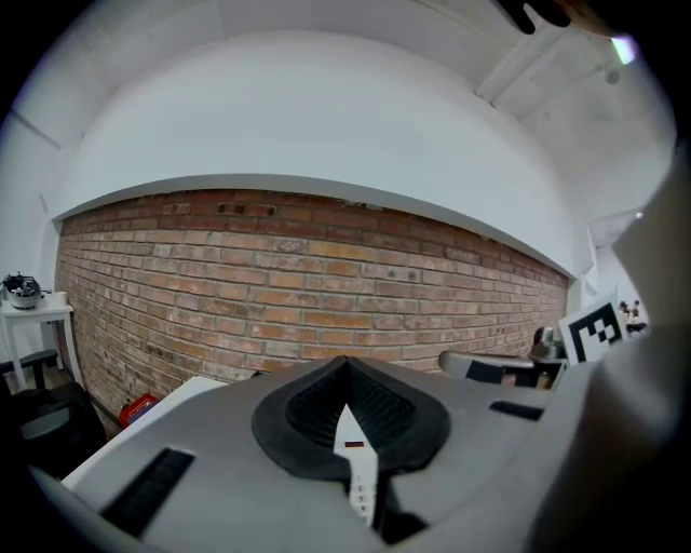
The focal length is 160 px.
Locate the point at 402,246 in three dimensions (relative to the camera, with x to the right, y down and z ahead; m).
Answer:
(0.217, -0.114, 0.593)

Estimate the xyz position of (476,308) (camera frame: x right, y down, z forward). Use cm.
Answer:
(62.6, 15.1, 64.6)

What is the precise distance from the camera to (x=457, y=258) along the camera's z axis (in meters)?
0.637

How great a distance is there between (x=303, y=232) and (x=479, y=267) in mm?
814

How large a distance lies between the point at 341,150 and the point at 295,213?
0.258 m

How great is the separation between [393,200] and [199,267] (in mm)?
714

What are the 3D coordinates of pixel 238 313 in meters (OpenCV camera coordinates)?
(-0.360, 0.125, 0.486)

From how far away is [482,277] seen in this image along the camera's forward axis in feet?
2.172

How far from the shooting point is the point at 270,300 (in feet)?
1.664

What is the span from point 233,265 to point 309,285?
274 mm

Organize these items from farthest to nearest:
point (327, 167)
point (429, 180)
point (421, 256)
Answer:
point (421, 256), point (429, 180), point (327, 167)

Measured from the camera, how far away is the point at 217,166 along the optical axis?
367 millimetres

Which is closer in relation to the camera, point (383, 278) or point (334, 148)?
point (334, 148)

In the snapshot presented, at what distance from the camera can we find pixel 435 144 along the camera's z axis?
0.497 m

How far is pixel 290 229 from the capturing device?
533mm

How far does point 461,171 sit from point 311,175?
590 mm

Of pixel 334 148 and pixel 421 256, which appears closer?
pixel 334 148

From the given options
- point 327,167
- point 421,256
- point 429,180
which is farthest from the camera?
point 421,256

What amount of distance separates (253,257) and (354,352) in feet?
1.568

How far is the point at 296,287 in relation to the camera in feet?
1.717

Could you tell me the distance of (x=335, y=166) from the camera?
0.422 m

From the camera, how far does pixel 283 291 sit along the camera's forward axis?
1.694 feet

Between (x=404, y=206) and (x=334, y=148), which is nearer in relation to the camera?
(x=334, y=148)
